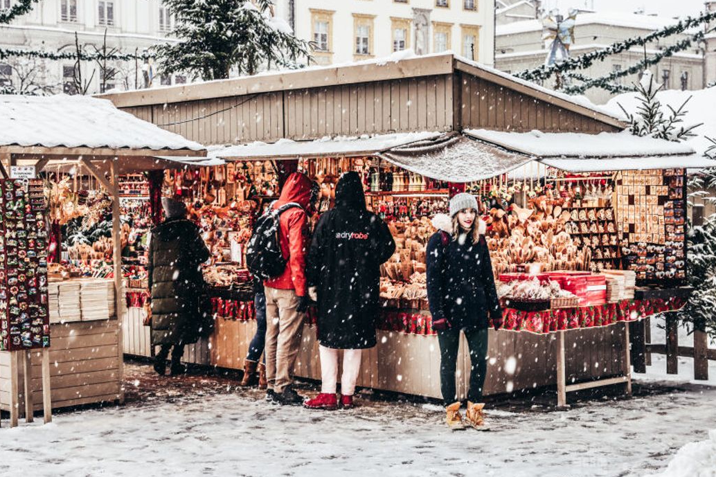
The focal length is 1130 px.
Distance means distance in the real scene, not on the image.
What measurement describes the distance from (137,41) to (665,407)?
38.0m

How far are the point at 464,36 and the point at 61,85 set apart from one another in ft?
86.1

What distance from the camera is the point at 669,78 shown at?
64.0 meters

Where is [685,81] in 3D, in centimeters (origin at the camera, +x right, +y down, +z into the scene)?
(1880, -903, 6489)

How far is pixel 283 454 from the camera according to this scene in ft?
26.3

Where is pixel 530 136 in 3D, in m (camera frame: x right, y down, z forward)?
(1.64, -0.97, 10.73)

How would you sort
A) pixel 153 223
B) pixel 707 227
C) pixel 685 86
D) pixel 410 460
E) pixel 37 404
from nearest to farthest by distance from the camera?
1. pixel 410 460
2. pixel 37 404
3. pixel 707 227
4. pixel 153 223
5. pixel 685 86

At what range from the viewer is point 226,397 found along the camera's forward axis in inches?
415

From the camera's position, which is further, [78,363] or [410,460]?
[78,363]

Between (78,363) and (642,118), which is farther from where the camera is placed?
(642,118)

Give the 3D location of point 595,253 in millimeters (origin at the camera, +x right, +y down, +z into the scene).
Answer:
(2400, 147, 11393)

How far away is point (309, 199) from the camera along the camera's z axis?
10318 millimetres

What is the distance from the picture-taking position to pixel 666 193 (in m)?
11.6

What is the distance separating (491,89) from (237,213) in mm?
3603

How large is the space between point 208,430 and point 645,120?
6.35m

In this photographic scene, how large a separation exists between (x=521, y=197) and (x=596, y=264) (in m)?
2.69

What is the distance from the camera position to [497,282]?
10.1m

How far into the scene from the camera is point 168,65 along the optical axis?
22186 millimetres

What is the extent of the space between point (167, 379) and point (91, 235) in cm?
429

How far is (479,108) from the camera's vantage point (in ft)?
34.4

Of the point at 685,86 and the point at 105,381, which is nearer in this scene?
the point at 105,381

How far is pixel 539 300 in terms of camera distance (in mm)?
9491

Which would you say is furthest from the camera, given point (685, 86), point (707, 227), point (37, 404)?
point (685, 86)
